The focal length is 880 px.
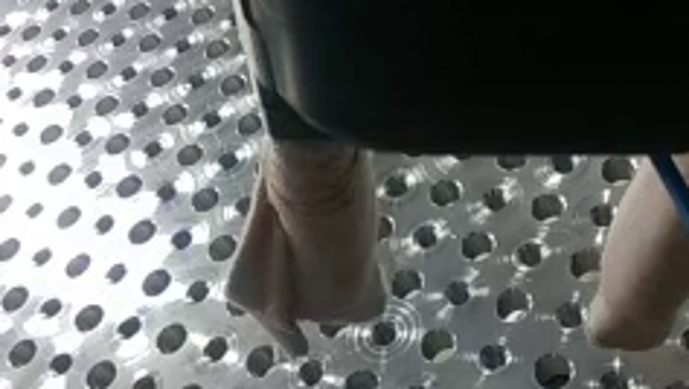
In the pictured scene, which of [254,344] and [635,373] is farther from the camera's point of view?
[254,344]

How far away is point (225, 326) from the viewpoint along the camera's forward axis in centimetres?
22.7

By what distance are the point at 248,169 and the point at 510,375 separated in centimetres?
10.5

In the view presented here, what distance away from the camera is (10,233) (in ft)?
0.906

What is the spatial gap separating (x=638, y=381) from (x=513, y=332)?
0.030 metres

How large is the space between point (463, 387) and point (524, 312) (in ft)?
0.077

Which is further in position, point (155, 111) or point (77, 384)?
point (155, 111)

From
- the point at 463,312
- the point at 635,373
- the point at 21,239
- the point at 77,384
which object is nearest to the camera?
the point at 635,373

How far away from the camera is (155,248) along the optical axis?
252 mm

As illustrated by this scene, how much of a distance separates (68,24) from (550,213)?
202mm

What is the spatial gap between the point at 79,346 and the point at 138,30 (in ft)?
0.406

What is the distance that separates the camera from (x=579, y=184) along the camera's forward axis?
0.214 meters

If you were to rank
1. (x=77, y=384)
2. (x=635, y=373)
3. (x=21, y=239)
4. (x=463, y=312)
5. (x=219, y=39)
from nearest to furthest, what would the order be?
(x=635, y=373), (x=463, y=312), (x=77, y=384), (x=21, y=239), (x=219, y=39)

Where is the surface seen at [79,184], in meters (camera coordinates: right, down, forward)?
(-0.079, -0.003, 0.279)

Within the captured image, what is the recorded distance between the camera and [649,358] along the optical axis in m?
0.181

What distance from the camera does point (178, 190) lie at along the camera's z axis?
0.263 metres

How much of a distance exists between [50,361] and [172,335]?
0.111ft

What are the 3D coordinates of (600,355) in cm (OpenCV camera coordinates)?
(5.5, 3.5, 18.5)

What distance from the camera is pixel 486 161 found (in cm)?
23.0

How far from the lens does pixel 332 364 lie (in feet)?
0.684

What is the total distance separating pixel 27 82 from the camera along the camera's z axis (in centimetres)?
32.1

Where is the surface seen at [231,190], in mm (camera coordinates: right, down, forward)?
(-32, -1, 256)

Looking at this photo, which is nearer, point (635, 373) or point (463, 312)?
point (635, 373)
